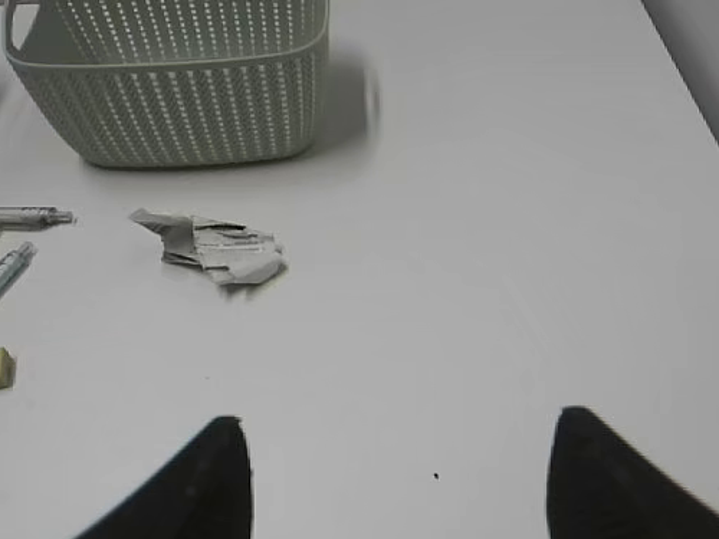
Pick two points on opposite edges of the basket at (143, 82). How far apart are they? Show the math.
True size: about 18.6 cm
Edges: (23, 84), (322, 84)
Size in the image = 322 - 23 = 299 px
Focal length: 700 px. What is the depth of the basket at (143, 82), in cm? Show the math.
Depth = focal length * true size / size in the image = 700 * 18.6 / 299 = 43.5 cm
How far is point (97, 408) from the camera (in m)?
0.39
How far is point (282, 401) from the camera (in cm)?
38.6
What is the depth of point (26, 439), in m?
0.38
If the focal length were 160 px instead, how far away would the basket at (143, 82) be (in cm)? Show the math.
Depth = focal length * true size / size in the image = 160 * 18.6 / 299 = 10.0 cm
